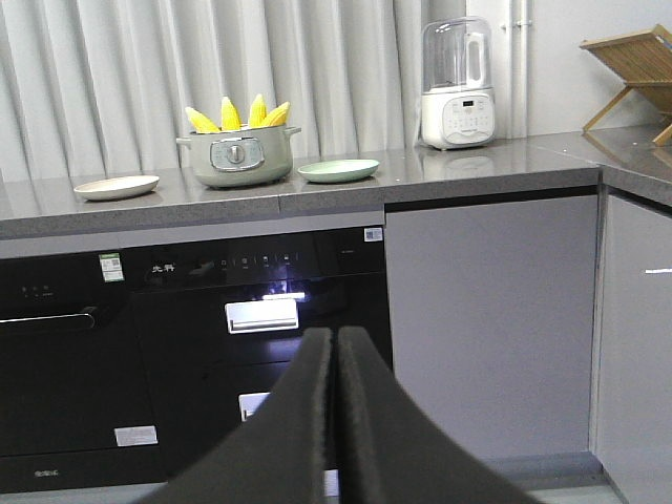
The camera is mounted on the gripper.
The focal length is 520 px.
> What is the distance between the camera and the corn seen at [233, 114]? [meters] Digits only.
1.36
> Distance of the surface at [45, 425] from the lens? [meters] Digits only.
1.27
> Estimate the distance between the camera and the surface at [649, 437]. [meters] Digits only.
1.02
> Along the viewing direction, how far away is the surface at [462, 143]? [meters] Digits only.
1.51
